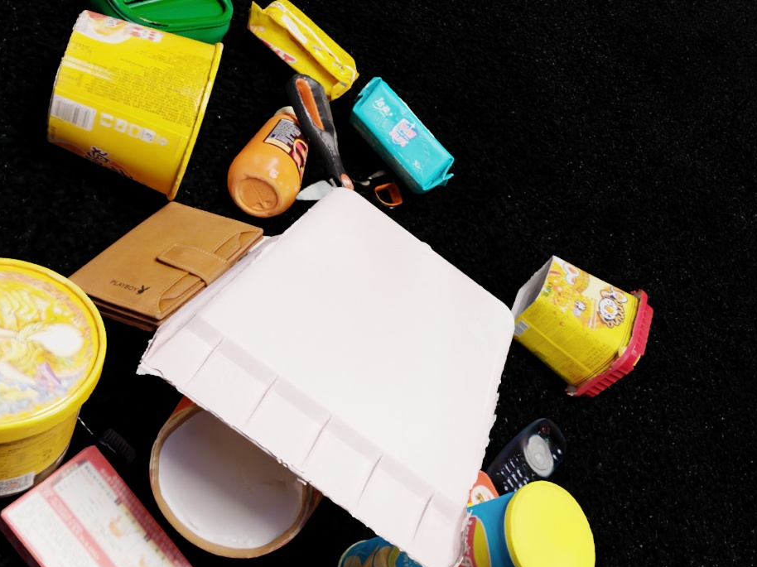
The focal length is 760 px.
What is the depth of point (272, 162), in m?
0.70
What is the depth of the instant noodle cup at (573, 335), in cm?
83.8
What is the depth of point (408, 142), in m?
0.79
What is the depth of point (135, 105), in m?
0.57
